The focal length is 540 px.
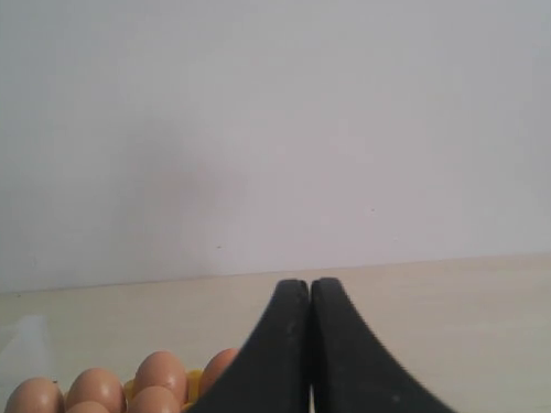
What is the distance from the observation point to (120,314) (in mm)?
667

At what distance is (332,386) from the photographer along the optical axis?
0.258 ft

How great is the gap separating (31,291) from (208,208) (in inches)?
10.35

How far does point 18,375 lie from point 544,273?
587 mm

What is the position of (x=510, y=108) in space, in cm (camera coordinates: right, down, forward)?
(29.2, -12.1, 65.7)

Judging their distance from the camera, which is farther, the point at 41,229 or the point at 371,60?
the point at 41,229

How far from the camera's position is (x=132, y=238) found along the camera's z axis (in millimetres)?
731

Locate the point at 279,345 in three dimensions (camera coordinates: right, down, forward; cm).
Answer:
(0.1, 2.2, 9.0)

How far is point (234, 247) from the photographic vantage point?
0.73 m

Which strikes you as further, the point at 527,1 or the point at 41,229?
the point at 41,229

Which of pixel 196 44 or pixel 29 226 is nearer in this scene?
pixel 196 44

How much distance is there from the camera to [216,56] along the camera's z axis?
638 mm

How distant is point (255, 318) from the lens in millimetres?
626

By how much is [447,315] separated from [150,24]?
0.47 metres

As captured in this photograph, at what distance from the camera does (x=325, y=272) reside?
728 millimetres

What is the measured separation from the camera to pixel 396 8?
2.018 ft

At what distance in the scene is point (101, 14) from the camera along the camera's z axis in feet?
2.04

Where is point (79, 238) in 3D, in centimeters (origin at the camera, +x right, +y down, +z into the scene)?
(-25.4, 4.1, 73.0)

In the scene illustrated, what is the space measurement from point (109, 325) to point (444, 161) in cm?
45.0

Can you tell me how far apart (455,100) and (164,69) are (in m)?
0.35

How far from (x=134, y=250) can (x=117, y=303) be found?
0.07 meters
